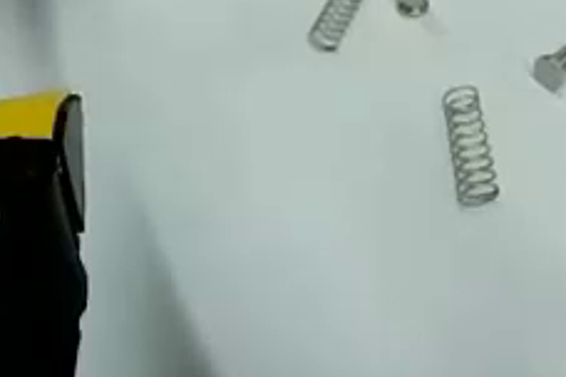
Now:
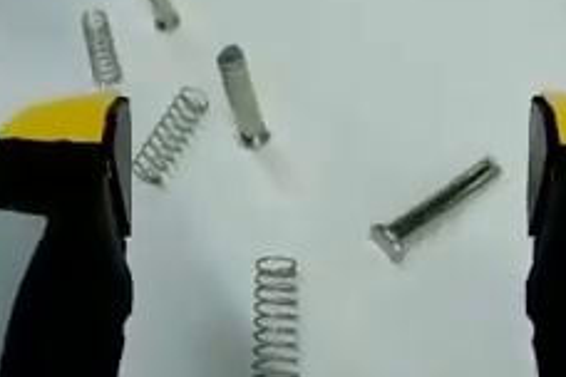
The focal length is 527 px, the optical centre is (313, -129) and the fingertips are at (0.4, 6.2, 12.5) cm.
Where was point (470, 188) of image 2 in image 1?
out of view
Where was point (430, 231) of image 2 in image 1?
out of view
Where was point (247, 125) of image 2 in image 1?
out of view
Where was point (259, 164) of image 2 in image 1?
[421, 28]
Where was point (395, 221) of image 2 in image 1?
[556, 53]
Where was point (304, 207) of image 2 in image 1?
[466, 57]
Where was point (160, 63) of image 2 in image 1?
out of view
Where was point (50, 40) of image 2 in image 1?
out of view
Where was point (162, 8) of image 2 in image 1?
out of view
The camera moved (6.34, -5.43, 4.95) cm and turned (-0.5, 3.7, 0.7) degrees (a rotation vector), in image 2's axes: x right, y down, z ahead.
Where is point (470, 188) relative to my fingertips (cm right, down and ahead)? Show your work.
Same point in image 1: out of view, so can't triangulate
Depth by eye ≈ 18.3 cm
Right of the camera ≈ 6.5 cm
Down from the camera ≈ 13.2 cm
From the fingertips = (right, down, depth) - fingertips = (6.5, 13.2, 18.3) - (0.4, 6.2, 12.5) = (6.1, 7.0, 5.8) cm
Between the fingers? no
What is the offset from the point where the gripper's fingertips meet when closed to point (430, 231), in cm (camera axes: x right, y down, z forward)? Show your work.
Same point in image 1: out of view, so can't triangulate
Depth by eye ≈ 17.0 cm
Right of the camera ≈ 4.7 cm
Down from the camera ≈ 14.4 cm
From the fingertips = (right, down, depth) - fingertips = (4.7, 14.4, 17.0) - (0.4, 6.2, 12.5) = (4.3, 8.2, 4.5) cm
Between the fingers? no
